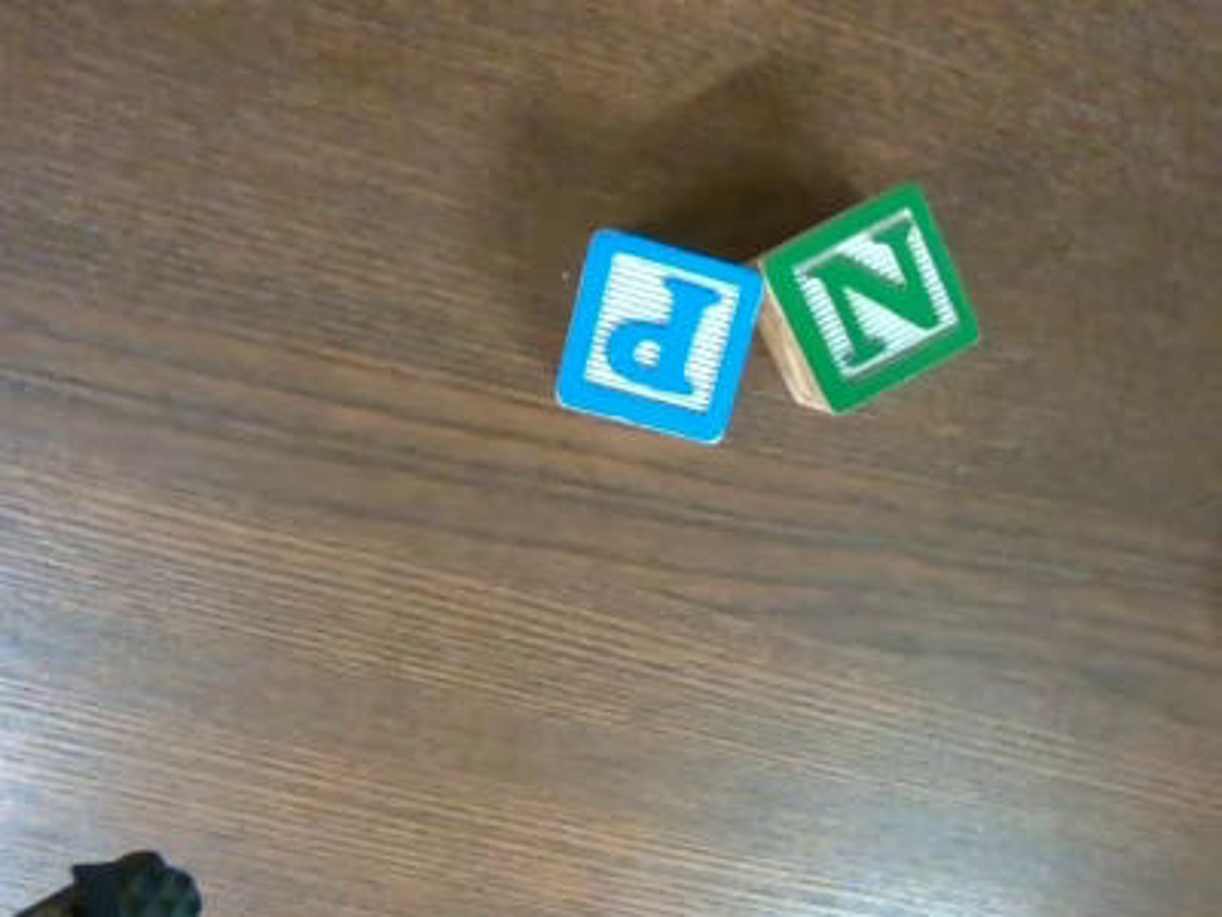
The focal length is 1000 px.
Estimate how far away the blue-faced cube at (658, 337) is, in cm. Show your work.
Physical size ~ 3.0 cm
Endpoints: (635, 426), (681, 251)
Apparent size = sqrt((681 - 635)**2 + (426 - 251)**2) = 181 px
Depth = focal length * physical size / apparent size = 1000 * 3.0 / 181 = 16.6 cm
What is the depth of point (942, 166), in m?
0.20
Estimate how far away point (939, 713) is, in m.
0.22
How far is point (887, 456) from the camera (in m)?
0.21
